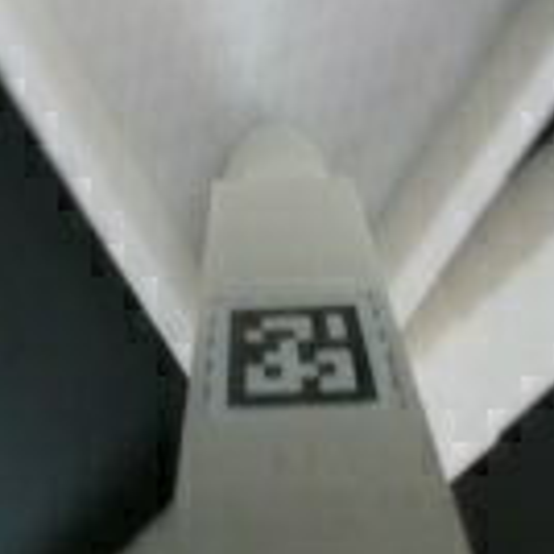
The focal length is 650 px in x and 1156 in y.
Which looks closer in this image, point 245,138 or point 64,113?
point 64,113

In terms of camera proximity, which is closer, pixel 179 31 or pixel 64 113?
pixel 64 113

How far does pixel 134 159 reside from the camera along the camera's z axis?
17.2cm

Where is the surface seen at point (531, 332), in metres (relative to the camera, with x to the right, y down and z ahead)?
(0.062, 0.008, 0.161)

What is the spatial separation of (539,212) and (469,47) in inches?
1.18

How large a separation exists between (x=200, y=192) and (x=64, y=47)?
4.0 cm

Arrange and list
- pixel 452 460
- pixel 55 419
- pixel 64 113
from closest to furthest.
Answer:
pixel 64 113 → pixel 452 460 → pixel 55 419

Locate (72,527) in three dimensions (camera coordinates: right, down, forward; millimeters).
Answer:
(-62, 42, 194)

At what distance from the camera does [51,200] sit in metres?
0.176

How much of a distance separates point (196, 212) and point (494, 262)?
0.078m

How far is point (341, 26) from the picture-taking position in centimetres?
17.1

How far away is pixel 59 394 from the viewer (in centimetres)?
18.7

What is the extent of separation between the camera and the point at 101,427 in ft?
0.621

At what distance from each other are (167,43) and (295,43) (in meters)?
0.033

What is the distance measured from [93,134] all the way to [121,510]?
0.073m

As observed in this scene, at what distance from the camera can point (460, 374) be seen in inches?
6.36

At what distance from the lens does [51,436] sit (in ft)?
0.619

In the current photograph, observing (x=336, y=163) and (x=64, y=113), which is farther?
(x=336, y=163)

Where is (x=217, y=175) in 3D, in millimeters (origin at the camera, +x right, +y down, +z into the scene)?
(-16, -15, 176)

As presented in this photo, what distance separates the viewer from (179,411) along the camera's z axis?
0.190 metres

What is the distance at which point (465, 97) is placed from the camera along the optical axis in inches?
6.86

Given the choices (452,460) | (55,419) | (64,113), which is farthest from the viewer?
(55,419)
